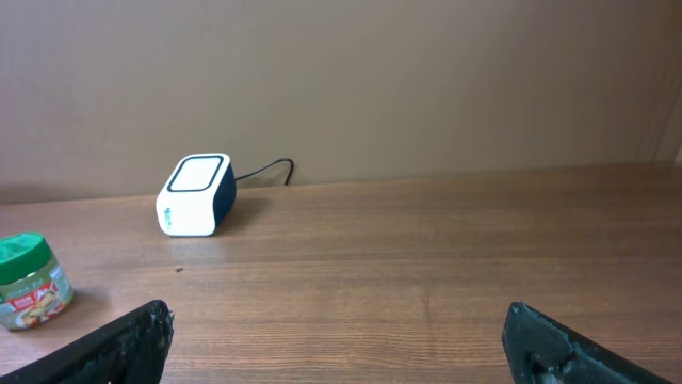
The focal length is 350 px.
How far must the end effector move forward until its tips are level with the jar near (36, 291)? Something like 20.7 cm.
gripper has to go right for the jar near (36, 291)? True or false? False.
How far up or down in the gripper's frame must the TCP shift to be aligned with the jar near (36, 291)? Move the gripper 17.2 cm down.
